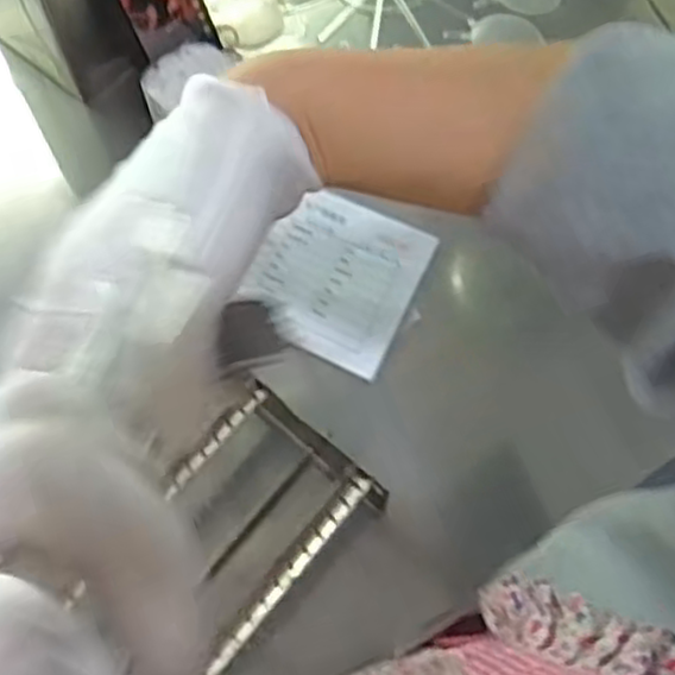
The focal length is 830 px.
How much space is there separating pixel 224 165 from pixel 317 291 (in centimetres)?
40.2

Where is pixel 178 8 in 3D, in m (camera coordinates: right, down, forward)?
(-0.138, -0.286, 0.676)

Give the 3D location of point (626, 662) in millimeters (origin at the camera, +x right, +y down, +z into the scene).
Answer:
(96, 105, 320)

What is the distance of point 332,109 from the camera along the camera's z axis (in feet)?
0.863

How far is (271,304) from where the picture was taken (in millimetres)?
645

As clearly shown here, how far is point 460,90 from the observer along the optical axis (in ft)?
0.846

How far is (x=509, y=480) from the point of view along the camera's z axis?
876 millimetres

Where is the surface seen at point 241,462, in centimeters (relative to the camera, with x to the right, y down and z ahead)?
(-7.6, 9.1, 67.1)

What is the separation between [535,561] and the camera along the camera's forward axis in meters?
0.504

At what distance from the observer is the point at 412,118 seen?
0.263 metres

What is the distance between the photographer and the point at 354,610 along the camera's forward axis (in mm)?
935

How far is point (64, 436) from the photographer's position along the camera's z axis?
0.147 m

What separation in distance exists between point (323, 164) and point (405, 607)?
0.729 metres

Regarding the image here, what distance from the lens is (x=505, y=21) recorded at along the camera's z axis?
2.451 feet

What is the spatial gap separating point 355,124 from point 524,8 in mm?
584
